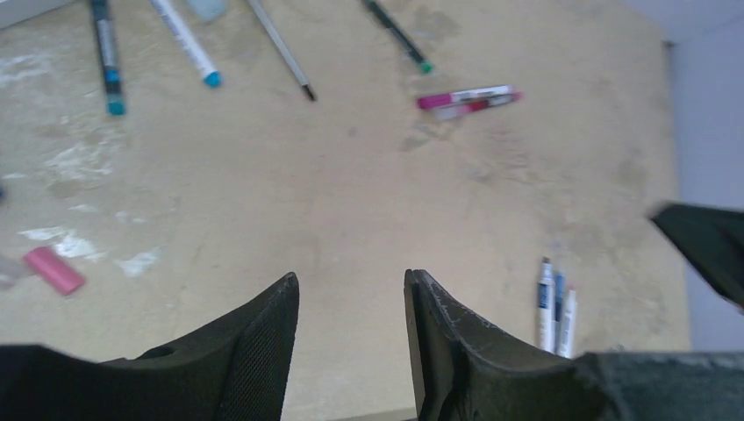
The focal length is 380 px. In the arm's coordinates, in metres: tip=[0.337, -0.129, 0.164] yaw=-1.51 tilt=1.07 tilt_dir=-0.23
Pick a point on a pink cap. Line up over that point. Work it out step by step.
Pink cap: at (47, 265)
Going straight down, the gripper lands at: (267, 273)
Gap right in the picture ≈ -0.129 m
Gap up in the picture ≈ 0.004 m
Picture right, in the arm's axes = (cos(yaw), sin(yaw)) = (cos(-1.51), sin(-1.51)) = (0.061, -0.998)
Picture up, in the arm's axes = (-sin(yaw), cos(yaw)) = (0.998, 0.061)
Move = gap right × picture right + gap up × picture up = -0.129 × (0.061, -0.998) + 0.004 × (0.998, 0.061) = (-0.004, 0.129) m
New position = tip + move = (0.337, -0.129) + (-0.004, 0.129) = (0.333, 0.000) m
Length of the move = √((-0.004)² + 0.129²) = 0.129 m
Lined up before moving (within 0.02 m)? 0.129 ≥ 0.02, so no
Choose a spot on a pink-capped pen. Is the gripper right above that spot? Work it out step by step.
Pink-capped pen: at (450, 98)
Going straight down, the gripper lands at: (267, 273)
Gap right in the picture ≈ 0.174 m
Gap up in the picture ≈ 0.179 m
Picture right, in the arm's axes = (cos(yaw), sin(yaw)) = (cos(-1.51), sin(-1.51)) = (0.061, -0.998)
Picture up, in the arm's axes = (-sin(yaw), cos(yaw)) = (0.998, 0.061)
Move = gap right × picture right + gap up × picture up = 0.174 × (0.061, -0.998) + 0.179 × (0.998, 0.061) = (0.189, -0.163) m
New position = tip + move = (0.337, -0.129) + (0.189, -0.163) = (0.526, -0.292) m
Length of the move = √(0.189² + (-0.163)²) = 0.250 m
Lined up (within 0.02 m)? 0.250 ≥ 0.02, so no
